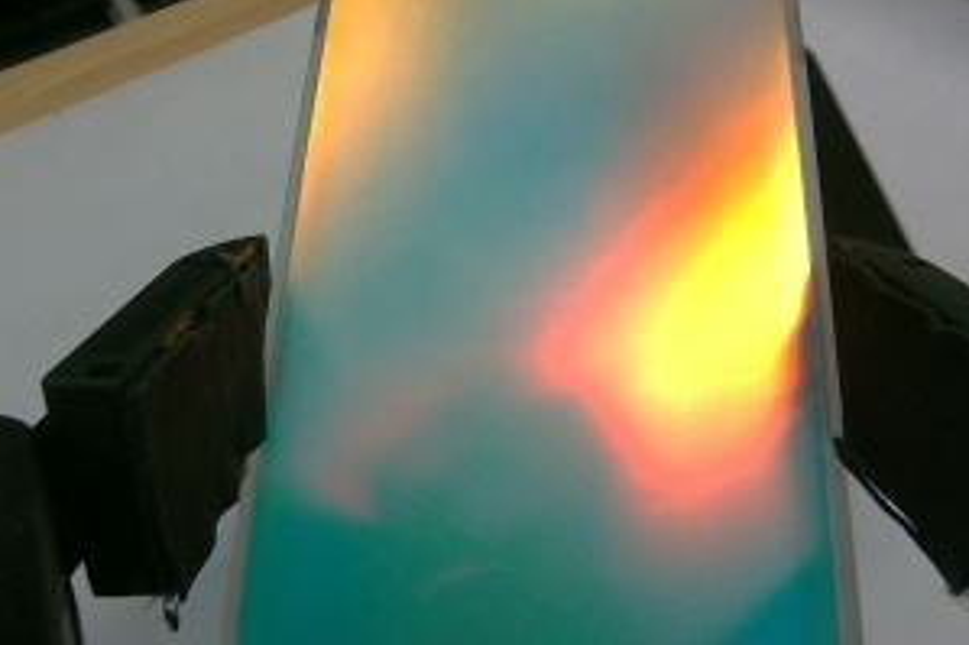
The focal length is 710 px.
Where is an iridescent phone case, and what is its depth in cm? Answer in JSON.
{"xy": [552, 306], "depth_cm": 8.5}
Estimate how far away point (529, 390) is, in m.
0.083
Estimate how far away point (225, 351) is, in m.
0.076
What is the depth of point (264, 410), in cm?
8.3
